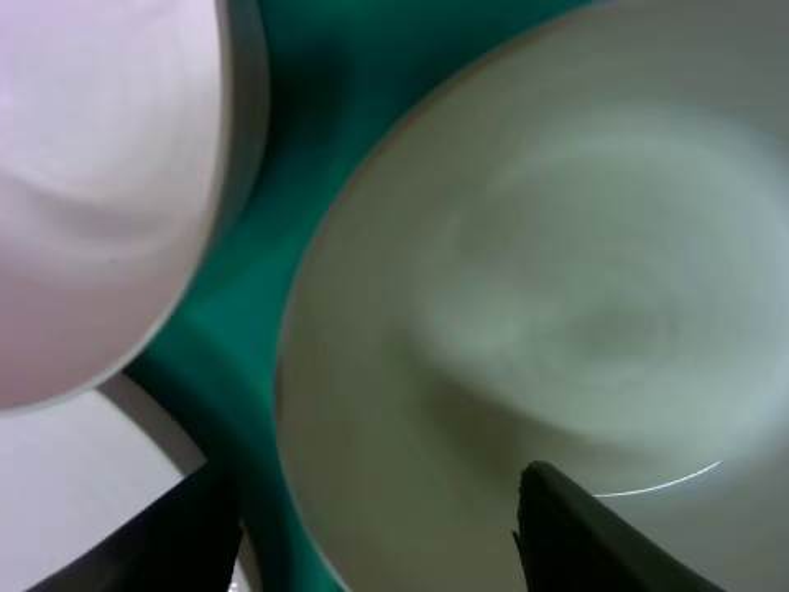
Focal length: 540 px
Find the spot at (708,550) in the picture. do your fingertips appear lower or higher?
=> higher
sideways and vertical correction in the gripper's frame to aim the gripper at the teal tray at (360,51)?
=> 0.4 cm left, then 7.1 cm up
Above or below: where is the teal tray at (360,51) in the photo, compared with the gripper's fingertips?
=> above
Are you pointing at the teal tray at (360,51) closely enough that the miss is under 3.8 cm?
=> no
